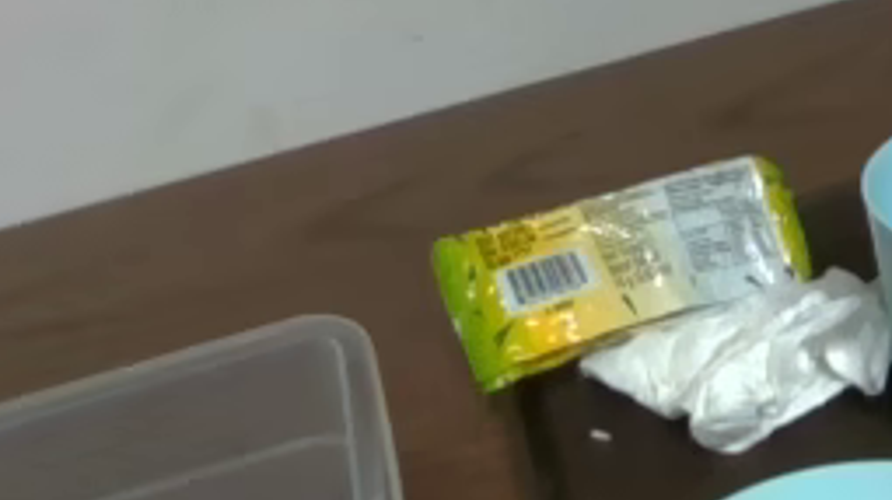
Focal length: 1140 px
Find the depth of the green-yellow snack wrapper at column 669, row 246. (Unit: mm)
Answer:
393 millimetres.
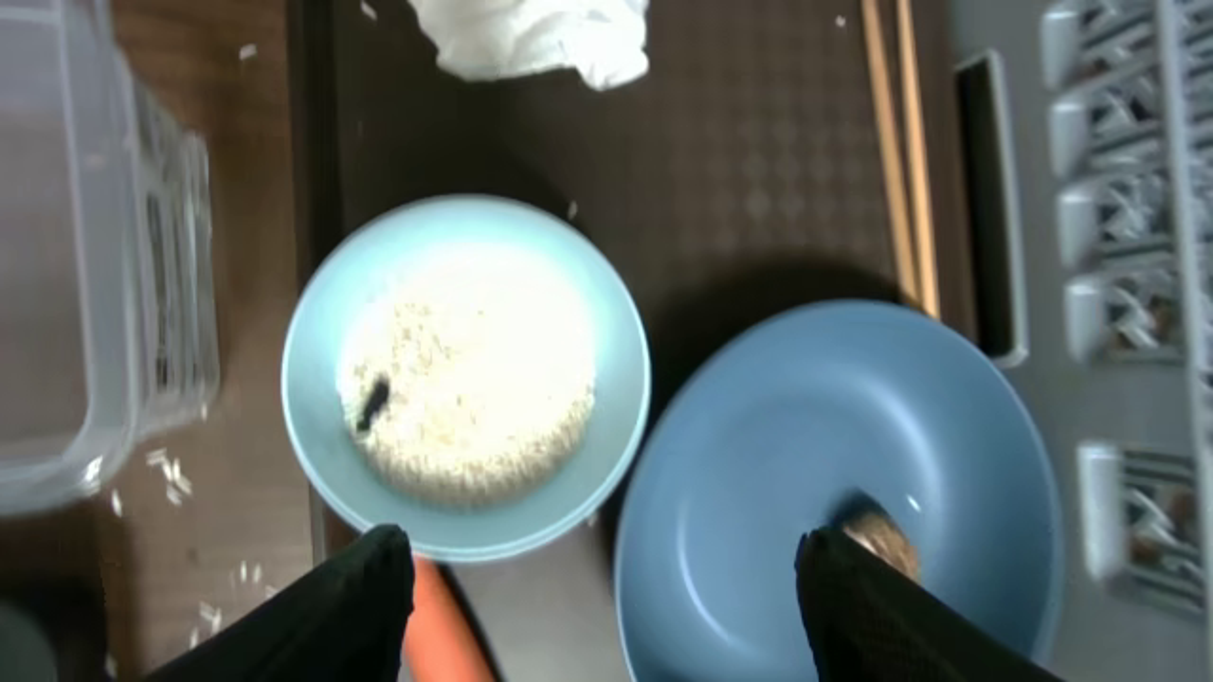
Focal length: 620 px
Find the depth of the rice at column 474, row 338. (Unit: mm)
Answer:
235 millimetres.
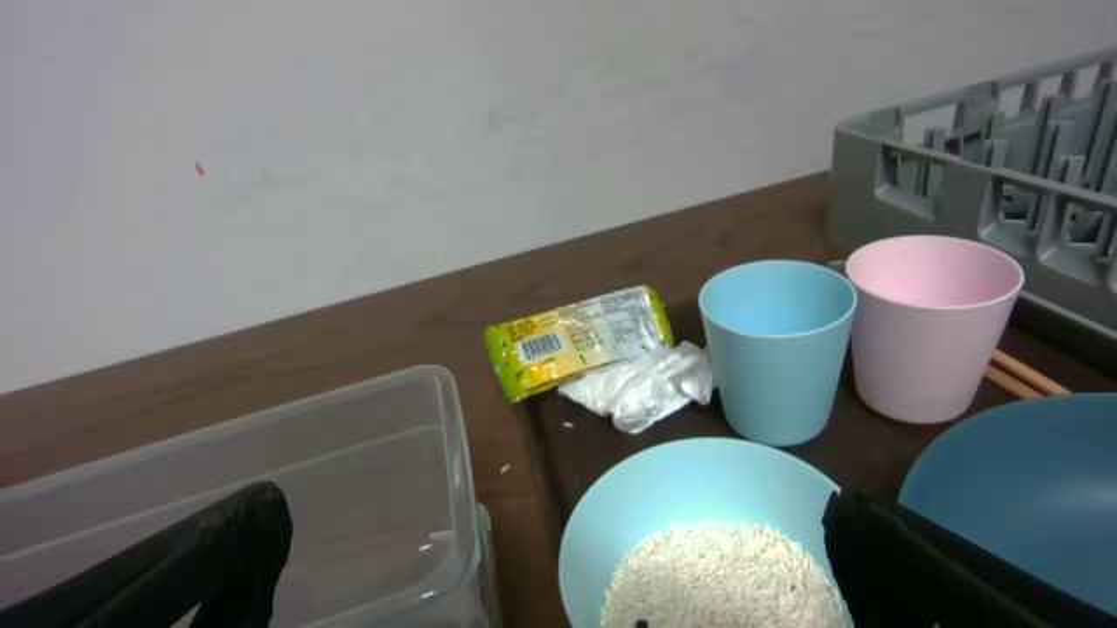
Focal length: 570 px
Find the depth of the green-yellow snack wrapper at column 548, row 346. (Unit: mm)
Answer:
380 millimetres.
